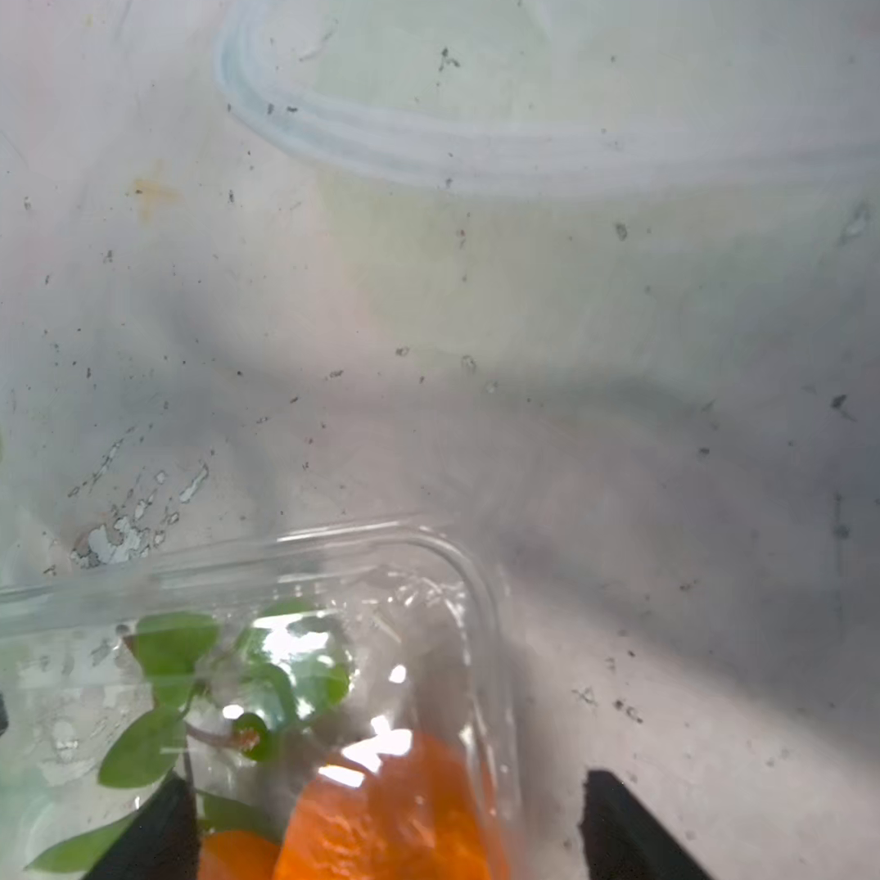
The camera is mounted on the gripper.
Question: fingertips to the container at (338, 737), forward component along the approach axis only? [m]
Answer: 0.049

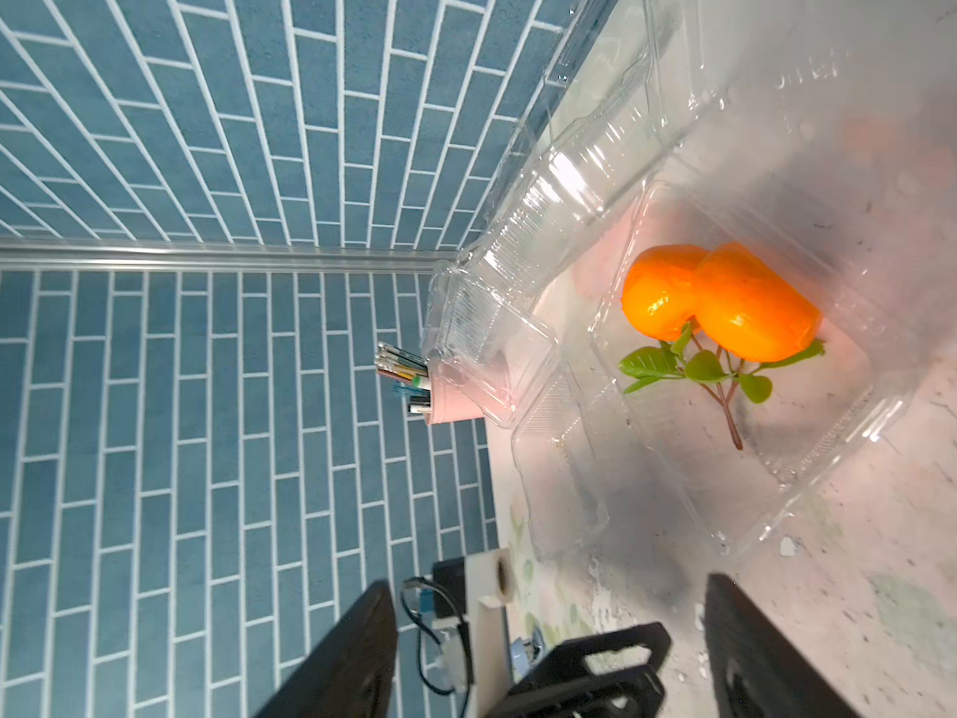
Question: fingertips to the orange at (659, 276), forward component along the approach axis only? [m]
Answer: 0.176

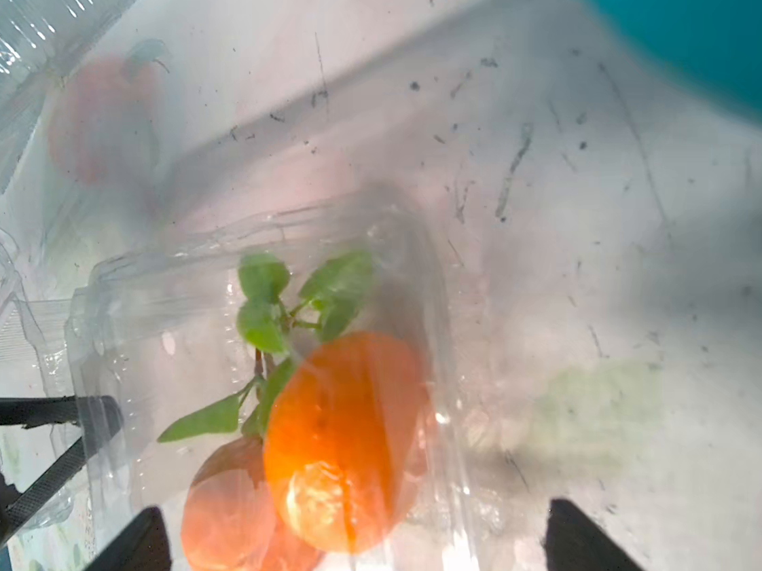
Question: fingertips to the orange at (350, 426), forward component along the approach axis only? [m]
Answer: 0.038

